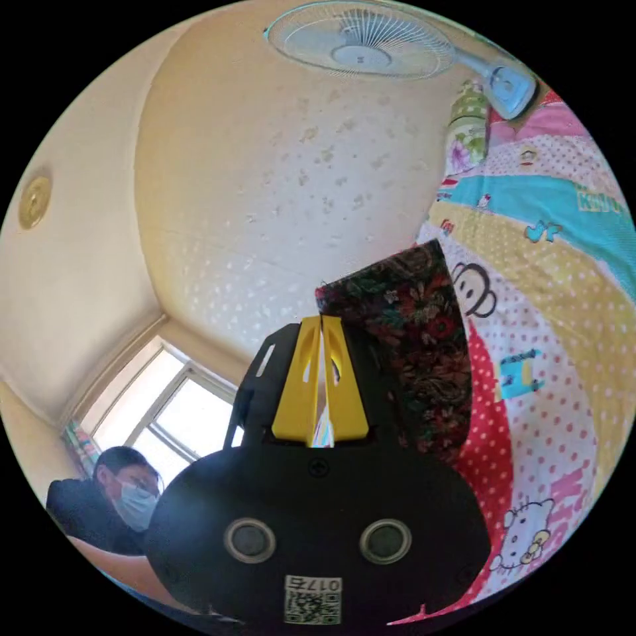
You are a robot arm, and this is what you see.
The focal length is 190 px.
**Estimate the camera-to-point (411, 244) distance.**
87.6cm

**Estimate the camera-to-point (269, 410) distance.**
6.5cm

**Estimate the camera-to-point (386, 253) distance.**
94.8cm

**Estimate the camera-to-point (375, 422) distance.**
6.1cm

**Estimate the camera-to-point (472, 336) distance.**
29.8cm

